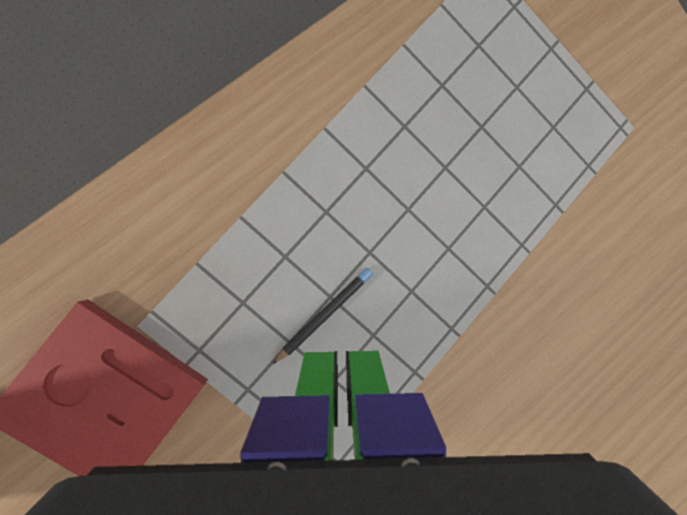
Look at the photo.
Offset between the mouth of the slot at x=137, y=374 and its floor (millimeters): 5 millimeters
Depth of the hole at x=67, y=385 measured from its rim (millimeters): 4 millimeters
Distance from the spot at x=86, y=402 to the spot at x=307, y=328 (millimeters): 174 millimeters
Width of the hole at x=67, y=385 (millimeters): 32 millimeters
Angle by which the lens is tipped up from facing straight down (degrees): 9 deg
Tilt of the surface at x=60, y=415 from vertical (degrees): 90 deg
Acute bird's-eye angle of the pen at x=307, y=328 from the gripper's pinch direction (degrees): 42 deg
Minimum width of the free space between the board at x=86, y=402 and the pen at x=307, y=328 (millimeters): 54 millimeters
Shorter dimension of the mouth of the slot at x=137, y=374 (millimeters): 12 millimeters
